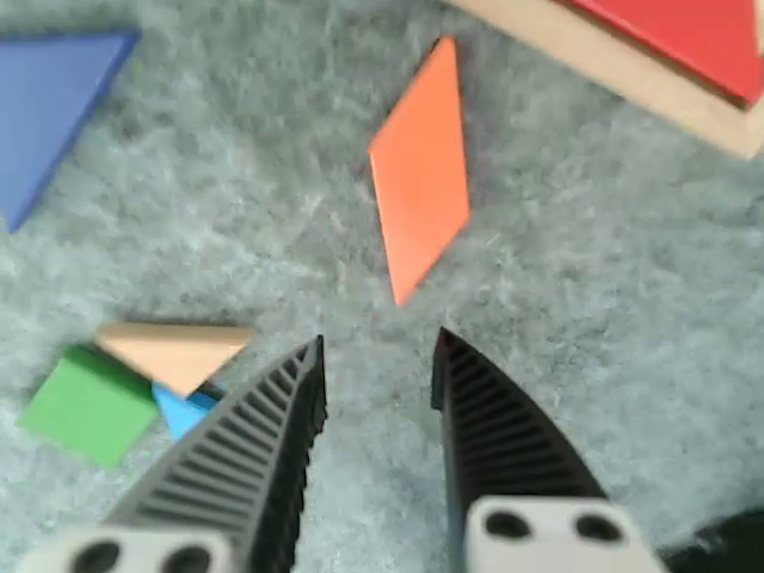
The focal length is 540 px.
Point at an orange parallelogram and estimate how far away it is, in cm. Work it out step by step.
Position in the image: (421, 179)
Edge pixels: (371, 174), (465, 167)
Span in pixels = √((465 − 371)² + (174 − 167)²) = 94 px
True span ≈ 2.7 cm
Distance = focal length × true span / span in pixels = 540 × 2.7 / 94 = 15.5 cm
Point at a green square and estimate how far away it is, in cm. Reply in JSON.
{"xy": [85, 404], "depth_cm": 18.8}
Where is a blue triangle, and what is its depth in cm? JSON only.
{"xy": [48, 94], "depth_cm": 13.8}
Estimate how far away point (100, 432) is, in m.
0.196
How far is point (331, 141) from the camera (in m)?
0.151
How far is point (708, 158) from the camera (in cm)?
15.9
